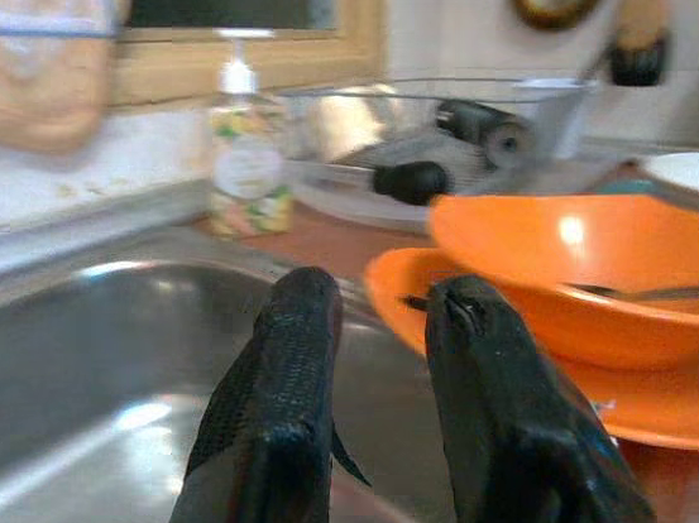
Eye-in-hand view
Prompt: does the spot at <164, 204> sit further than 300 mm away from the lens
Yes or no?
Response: yes

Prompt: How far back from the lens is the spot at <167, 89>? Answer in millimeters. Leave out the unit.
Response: 519

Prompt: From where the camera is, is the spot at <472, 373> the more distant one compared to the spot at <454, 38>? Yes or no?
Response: no

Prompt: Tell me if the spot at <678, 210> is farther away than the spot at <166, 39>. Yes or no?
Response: no

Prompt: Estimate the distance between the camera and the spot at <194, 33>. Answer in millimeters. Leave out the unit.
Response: 587

